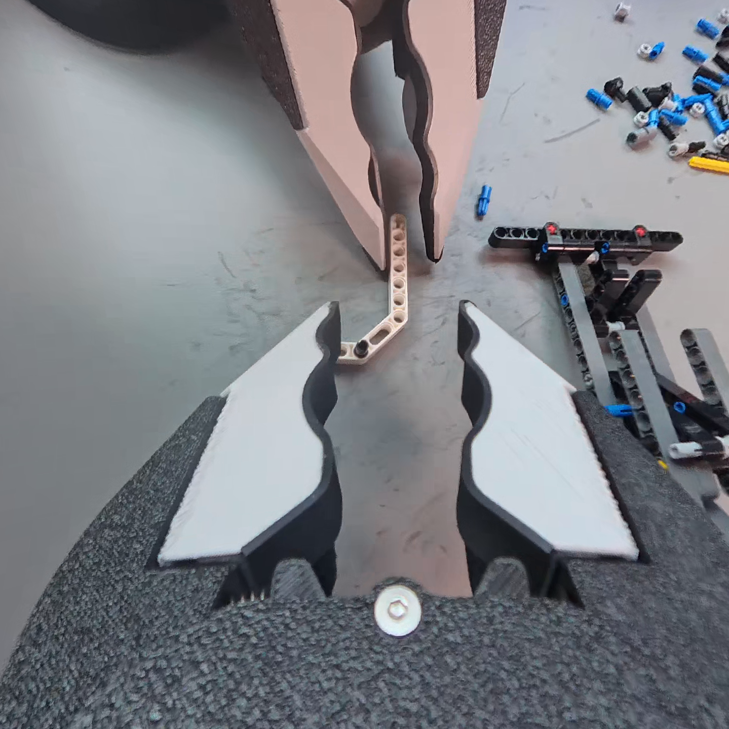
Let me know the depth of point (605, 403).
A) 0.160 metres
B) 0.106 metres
A)
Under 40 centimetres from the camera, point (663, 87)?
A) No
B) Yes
B)
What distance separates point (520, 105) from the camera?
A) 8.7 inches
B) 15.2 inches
A)
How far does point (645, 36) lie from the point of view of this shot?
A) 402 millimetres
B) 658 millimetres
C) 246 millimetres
C)
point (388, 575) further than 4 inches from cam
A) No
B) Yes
B)
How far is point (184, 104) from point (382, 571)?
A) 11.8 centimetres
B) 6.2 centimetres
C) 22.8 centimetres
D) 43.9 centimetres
C)
